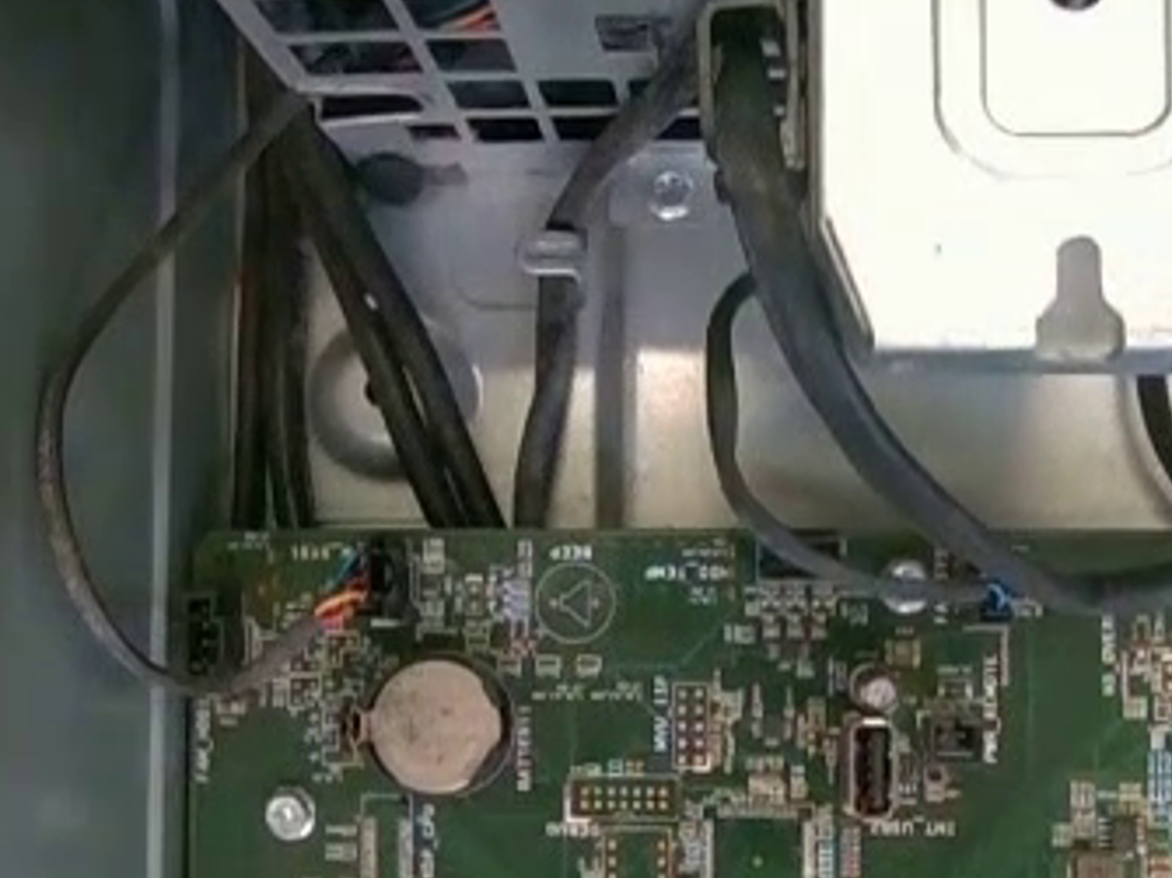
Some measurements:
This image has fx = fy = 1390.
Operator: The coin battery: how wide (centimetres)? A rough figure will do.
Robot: 2 centimeters.
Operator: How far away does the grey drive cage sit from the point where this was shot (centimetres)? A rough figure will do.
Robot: 13 centimeters.
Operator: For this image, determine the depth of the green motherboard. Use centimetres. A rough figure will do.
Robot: 21 centimeters.
